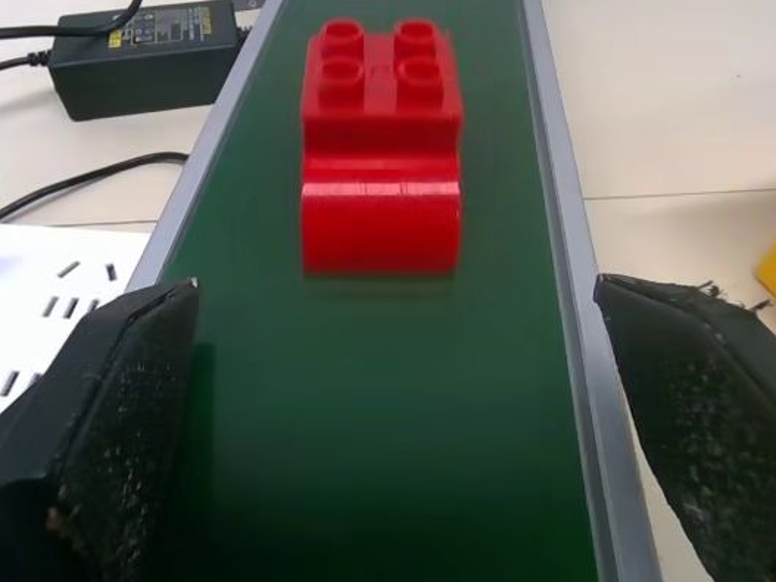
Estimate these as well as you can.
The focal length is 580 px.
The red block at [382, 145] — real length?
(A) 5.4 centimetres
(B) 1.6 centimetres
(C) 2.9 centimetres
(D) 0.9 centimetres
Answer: (A)
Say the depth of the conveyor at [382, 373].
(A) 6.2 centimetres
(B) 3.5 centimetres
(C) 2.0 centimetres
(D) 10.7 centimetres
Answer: (D)
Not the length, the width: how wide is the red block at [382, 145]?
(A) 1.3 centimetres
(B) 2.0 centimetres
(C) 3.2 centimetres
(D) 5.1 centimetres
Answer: (C)
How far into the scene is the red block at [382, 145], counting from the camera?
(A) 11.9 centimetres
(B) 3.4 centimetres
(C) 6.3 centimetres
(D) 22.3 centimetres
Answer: (A)
